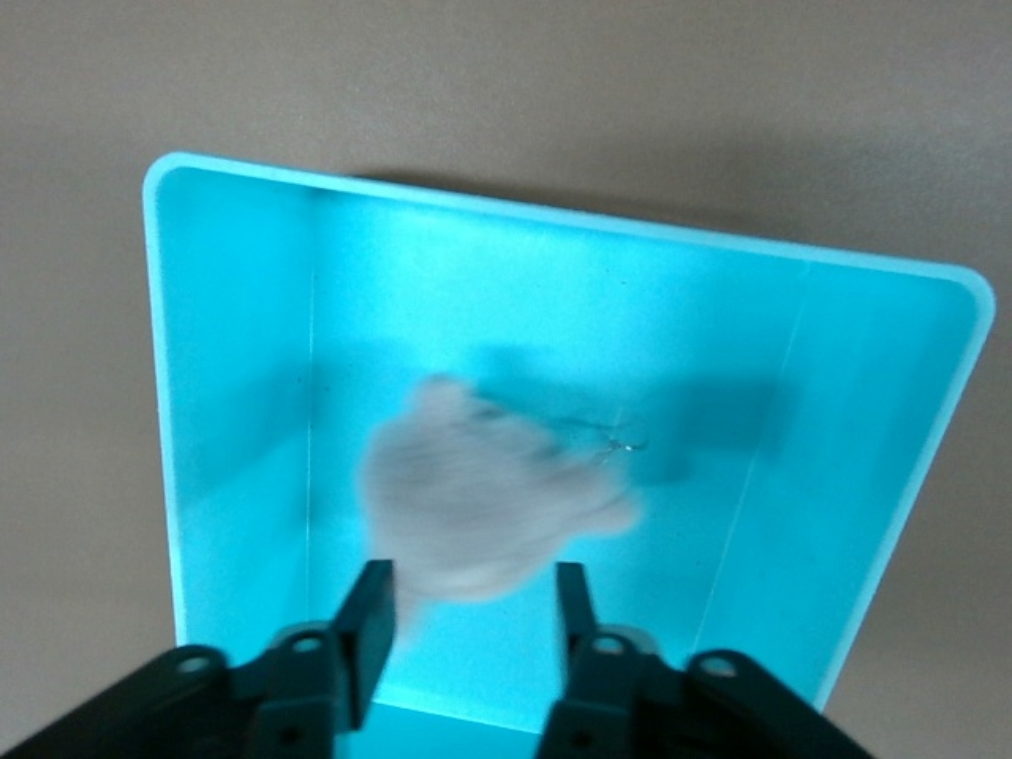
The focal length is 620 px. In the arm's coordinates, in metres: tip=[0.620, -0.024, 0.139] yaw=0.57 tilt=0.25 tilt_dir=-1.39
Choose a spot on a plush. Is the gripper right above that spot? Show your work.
Plush: at (475, 505)
Spot straight below the gripper: (513, 439)
Offset right in the image ≈ -0.013 m
Offset up in the image ≈ -0.019 m
Image right, in the arm's axes = (cos(yaw), sin(yaw)) = (cos(0.57), sin(0.57)) = (0.842, 0.540)
Image up, in the arm's axes = (-sin(yaw), cos(yaw)) = (-0.540, 0.842)
Move = offset right · image right + offset up · image up = -0.013 · (0.842, 0.540) + (-0.019) · (-0.540, 0.842) = (-0.001, -0.023) m
New position = tip + move = (0.620, -0.024) + (-0.001, -0.023) = (0.619, -0.047) m
Distance to move = √((-0.001)² + (-0.023)²) = 0.023 m
Lined up (within 0.02 m)? 0.023 ≥ 0.02, so no
